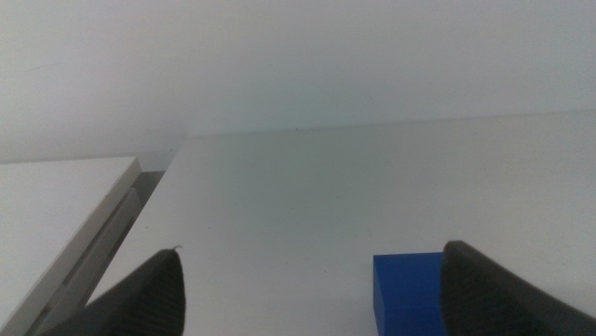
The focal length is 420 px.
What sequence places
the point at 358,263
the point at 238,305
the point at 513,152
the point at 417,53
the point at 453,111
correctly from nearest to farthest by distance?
1. the point at 238,305
2. the point at 358,263
3. the point at 513,152
4. the point at 417,53
5. the point at 453,111

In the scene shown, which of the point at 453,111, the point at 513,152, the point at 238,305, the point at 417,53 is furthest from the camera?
the point at 453,111

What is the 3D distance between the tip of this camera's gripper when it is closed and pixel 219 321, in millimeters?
237

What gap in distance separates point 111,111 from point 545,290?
58.4 centimetres

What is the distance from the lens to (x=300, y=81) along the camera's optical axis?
1.959 ft

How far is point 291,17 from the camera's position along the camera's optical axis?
554mm

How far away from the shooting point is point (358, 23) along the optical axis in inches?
21.88

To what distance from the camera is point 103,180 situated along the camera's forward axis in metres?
0.545

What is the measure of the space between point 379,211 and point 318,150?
6.26 inches

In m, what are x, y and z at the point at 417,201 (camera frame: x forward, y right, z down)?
(0.449, 0.128, 0.035)

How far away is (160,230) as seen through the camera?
441mm

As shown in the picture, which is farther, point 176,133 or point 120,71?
point 176,133

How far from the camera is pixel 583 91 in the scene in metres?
0.593

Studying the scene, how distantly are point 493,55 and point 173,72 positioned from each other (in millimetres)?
439

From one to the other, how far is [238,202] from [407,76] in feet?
0.976

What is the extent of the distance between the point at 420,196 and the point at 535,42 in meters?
0.288

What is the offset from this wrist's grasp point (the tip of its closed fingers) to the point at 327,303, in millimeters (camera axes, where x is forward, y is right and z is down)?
(216, 20, 76)

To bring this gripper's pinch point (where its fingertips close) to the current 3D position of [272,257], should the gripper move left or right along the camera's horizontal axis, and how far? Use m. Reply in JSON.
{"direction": "left", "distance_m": 0.027}

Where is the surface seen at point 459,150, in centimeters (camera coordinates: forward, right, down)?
(53.8, 20.6, -2.2)

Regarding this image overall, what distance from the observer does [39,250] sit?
0.424 m

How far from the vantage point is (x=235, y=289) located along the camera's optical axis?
357mm

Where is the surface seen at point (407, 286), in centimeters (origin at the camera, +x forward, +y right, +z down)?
(27.9, 7.2, 7.8)

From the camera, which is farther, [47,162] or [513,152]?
[47,162]

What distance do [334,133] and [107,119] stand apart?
0.340 meters

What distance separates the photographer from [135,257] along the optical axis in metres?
0.407

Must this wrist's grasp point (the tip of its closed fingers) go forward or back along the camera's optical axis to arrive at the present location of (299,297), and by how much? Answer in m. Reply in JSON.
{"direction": "forward", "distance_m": 0.224}
